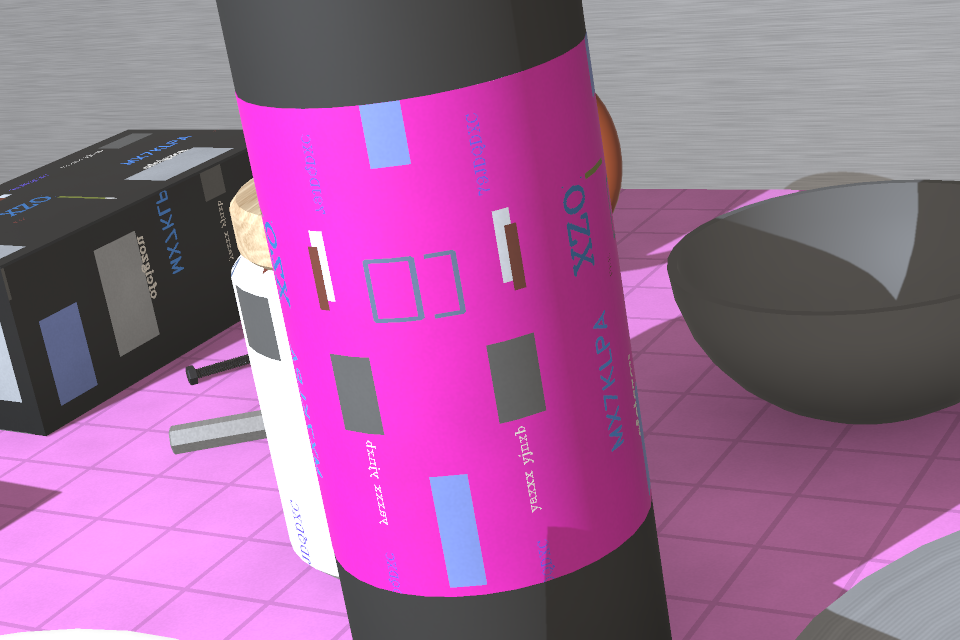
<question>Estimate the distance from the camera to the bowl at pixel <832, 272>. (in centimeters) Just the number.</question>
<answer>57.8</answer>
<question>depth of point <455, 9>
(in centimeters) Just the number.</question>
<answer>33.7</answer>
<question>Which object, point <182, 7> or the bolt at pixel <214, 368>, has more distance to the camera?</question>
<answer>point <182, 7></answer>
